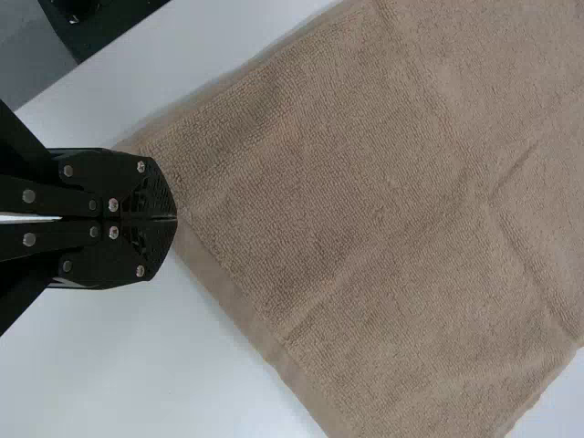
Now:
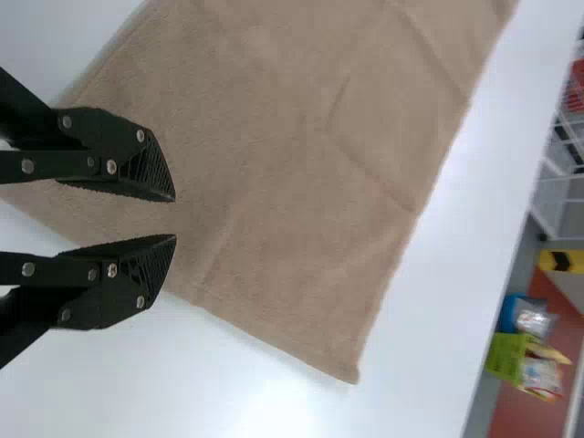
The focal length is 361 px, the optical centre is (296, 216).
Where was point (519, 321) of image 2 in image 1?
out of view
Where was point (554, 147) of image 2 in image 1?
out of view
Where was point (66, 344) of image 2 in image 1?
out of view
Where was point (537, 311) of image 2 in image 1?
out of view
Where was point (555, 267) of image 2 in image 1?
out of view
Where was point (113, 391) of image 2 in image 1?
out of view
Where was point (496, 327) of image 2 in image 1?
out of view
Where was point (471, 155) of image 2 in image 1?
out of view
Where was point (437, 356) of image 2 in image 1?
out of view
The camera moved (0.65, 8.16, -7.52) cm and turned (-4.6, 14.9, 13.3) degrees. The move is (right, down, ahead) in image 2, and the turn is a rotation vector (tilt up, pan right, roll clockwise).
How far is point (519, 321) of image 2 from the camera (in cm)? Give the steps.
In image 1: out of view, so can't triangulate
Depth ≈ 186.5 cm
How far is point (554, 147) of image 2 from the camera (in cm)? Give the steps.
In image 1: out of view, so can't triangulate
Depth ≈ 204.0 cm
